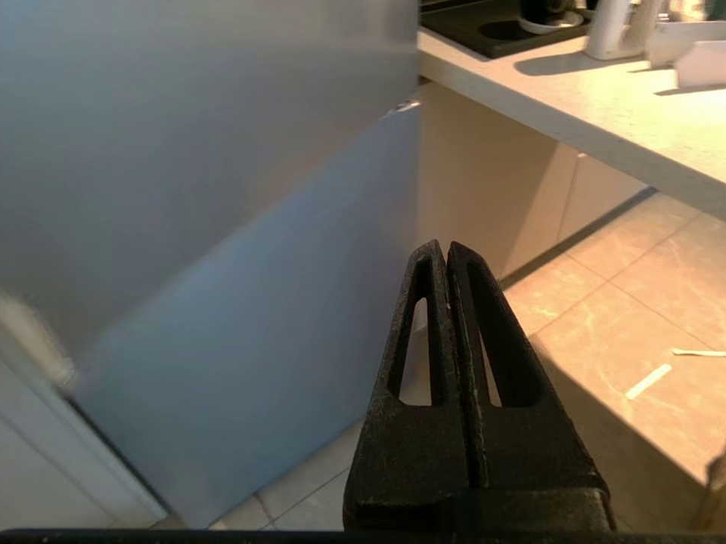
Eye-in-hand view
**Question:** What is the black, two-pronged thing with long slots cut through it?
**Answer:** A robot gripper

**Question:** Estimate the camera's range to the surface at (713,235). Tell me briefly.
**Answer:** The surface at (713,235) is at a depth of 1.58 m.

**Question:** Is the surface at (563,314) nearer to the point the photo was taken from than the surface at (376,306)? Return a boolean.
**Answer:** false

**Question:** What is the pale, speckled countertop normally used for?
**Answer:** Preparing food and holding kitchen items

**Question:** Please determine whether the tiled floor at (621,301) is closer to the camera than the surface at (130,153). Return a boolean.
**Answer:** false

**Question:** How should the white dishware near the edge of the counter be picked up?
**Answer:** Gently, with a secure grip

